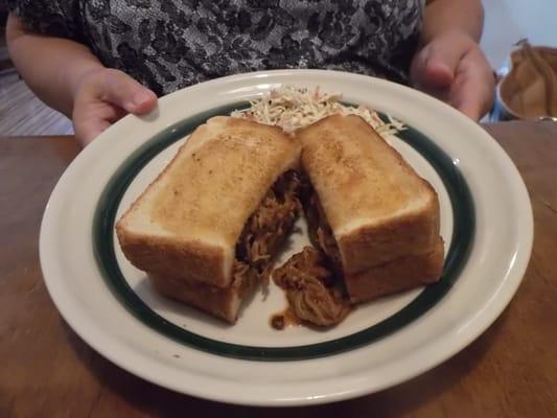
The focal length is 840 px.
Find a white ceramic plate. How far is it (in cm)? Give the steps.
Position in the image: (253, 342)
Opposite edges: (44, 271), (529, 241)
Size in pixels = √((529 − 44)² + (271 − 241)²) = 486 px
Physical size ≈ 25.3 cm
Distance from the camera = focal length × physical size / size in pixels = 840 × 25.3 / 486 = 43.7 cm
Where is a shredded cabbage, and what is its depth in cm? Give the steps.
Position in the image: (308, 109)
Opposite edges: (235, 111), (402, 123)
Size in pixels = √((402 − 235)² + (123 − 111)²) = 167 px
Physical size ≈ 11.3 cm
Distance from the camera = focal length × physical size / size in pixels = 840 × 11.3 / 167 = 56.8 cm
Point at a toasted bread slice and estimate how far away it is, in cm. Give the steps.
Position in the image: (206, 200)
Opposite edges: (143, 269), (271, 126)
Size in pixels = √((271 − 143)² + (269 − 126)²) = 192 px
Physical size ≈ 10.4 cm
Distance from the camera = focal length × physical size / size in pixels = 840 × 10.4 / 192 = 45.5 cm
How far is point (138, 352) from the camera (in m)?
0.402
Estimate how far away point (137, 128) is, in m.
0.553
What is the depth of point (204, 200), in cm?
45.5
